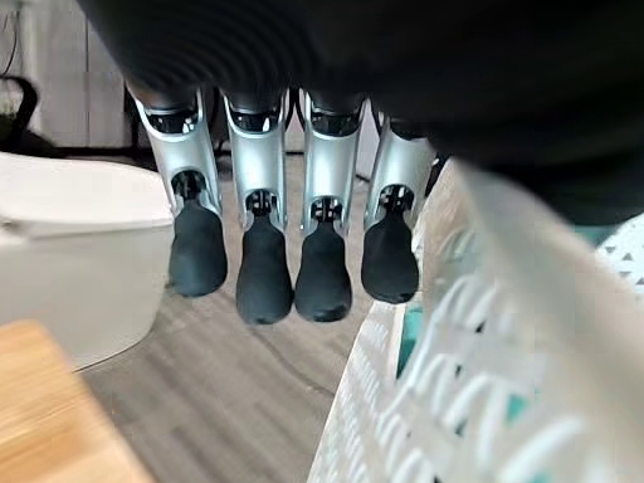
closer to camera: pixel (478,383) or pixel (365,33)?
pixel (365,33)

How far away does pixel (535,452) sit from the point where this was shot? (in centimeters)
8.2cm

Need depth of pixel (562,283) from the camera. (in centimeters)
9.2cm

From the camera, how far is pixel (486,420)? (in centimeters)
9.6cm

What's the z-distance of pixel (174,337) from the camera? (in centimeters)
92.6cm

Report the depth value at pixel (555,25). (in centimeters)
4.9cm

